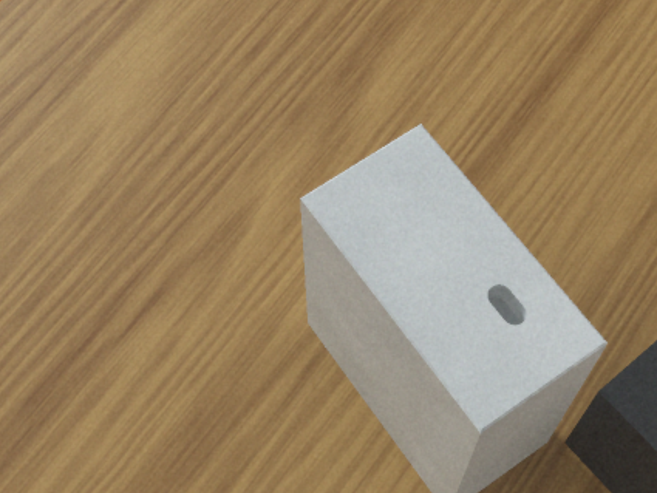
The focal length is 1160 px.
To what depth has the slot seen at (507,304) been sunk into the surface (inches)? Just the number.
0.3
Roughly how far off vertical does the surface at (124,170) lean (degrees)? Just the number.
90
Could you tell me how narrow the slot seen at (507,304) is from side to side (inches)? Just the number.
0.2
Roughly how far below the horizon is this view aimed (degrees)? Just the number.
66
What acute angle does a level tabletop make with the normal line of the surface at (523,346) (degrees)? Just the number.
90
